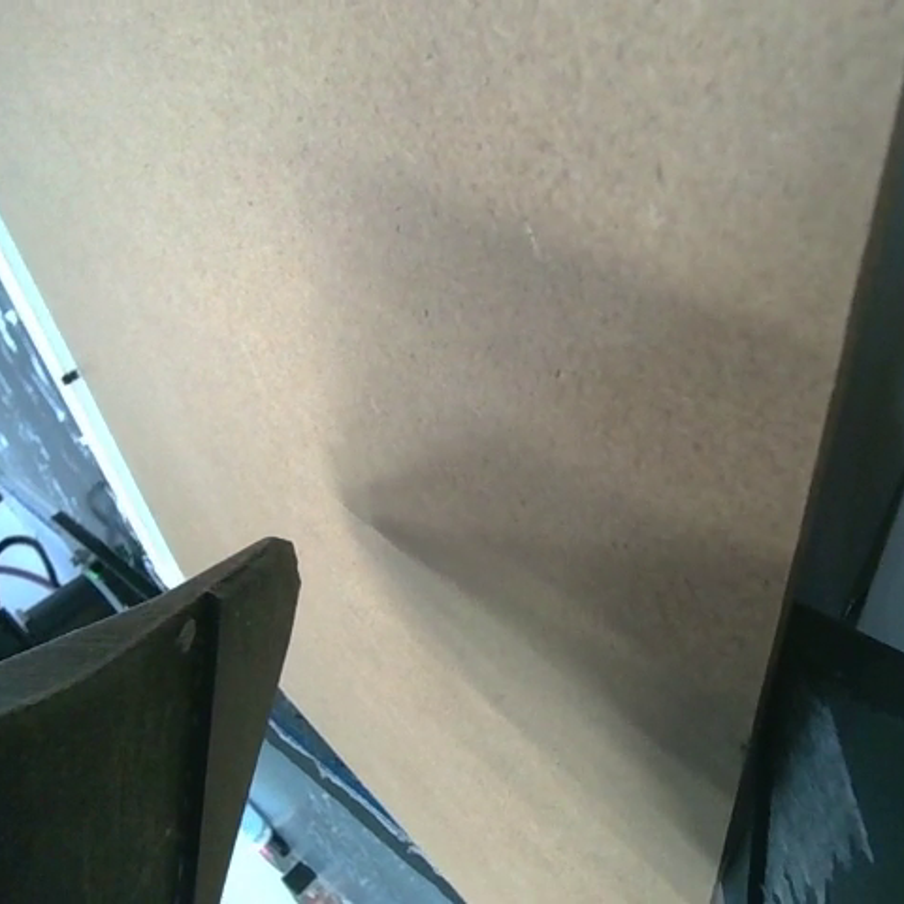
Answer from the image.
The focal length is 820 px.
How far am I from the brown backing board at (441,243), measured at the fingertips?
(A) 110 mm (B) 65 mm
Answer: (B) 65 mm
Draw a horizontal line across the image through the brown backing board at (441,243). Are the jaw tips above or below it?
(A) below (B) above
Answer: (A) below
